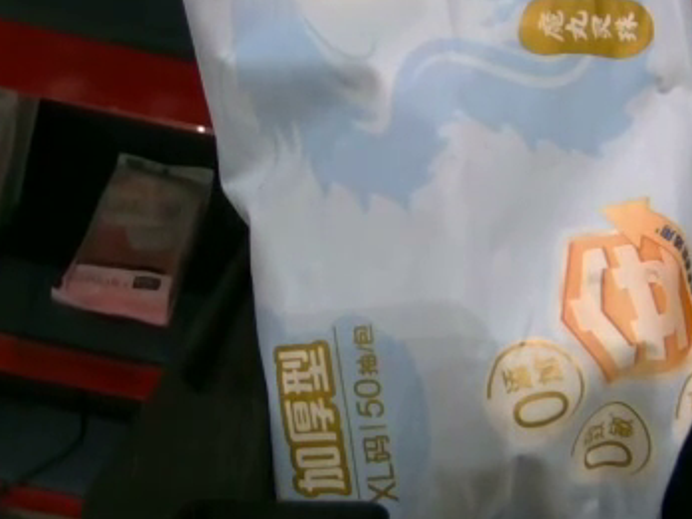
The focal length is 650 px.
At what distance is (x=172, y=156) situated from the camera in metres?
0.835

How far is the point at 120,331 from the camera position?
2.451 feet

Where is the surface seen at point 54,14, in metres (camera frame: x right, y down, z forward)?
(-0.160, -0.135, 0.365)

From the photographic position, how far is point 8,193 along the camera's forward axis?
778mm

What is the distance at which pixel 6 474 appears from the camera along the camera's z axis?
100.2cm

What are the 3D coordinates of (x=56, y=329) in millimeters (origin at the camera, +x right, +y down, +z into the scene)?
(-313, 74, 741)

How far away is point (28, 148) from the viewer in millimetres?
779

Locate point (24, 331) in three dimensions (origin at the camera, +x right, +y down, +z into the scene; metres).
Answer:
(-0.344, 0.076, 0.737)

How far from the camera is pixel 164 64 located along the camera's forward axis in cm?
35.9

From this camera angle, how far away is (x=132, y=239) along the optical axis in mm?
775

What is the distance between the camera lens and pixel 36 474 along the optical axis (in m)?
0.997

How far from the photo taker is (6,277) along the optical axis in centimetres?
76.6
